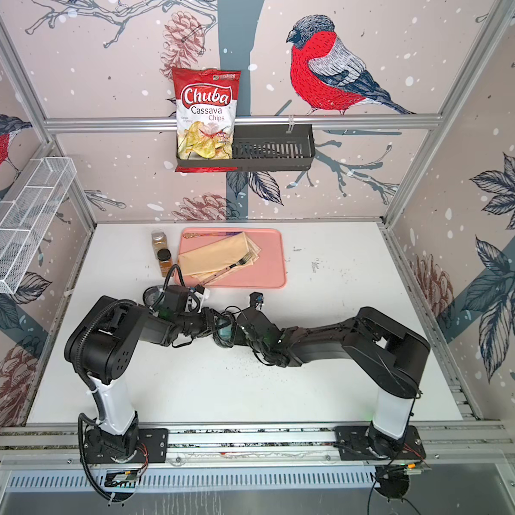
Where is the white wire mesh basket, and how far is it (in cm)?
(44, 182), 91.0 cm
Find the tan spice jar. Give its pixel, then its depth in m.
(159, 239), 1.046 m
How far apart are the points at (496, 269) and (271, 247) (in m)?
0.622
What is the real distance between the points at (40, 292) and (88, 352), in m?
0.576
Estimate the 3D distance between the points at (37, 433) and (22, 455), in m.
0.051
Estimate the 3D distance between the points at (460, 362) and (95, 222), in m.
1.330
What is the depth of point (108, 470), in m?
0.724
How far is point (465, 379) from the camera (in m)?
0.890
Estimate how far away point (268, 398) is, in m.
0.827
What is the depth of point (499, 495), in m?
0.701
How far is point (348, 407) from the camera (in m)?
0.813
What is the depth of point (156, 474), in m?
0.713
